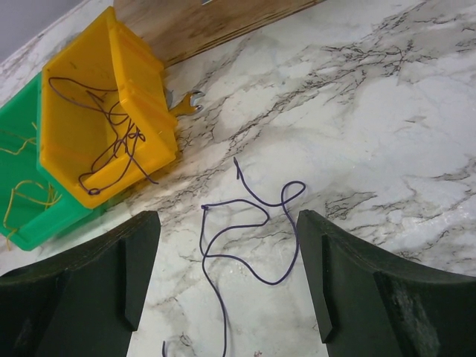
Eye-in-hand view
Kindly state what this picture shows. The picture shows a gripper positioned above a light tabletop with dark cords lying on it, with a yellow bin and a green bin nearby.
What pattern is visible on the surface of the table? Grey marble-like veining
L/R offset to the green bin at pixel column 30, row 223 from the tips? (Unit: m) Digits only. Count left as positive. 0.235
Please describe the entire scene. Dark cords lie loosely on a pale surface, between two black gripper fingers at the lower edge of the view. At the upper left, a yellow bin holding more dark cord stands beside a green bin containing yellowish strands. A small yellow object rests next to the yellow bin, and a brown wooden-looking object is at the top edge.
How far does the hand need to go straight ahead to be even with the point at pixel column 186, row 103? (Unit: m) Digits only. 0.207
Along the gripper's axis, how far is the green bin at pixel column 30, row 223 ahead of the jaws? (Unit: m) Digits only. 0.097
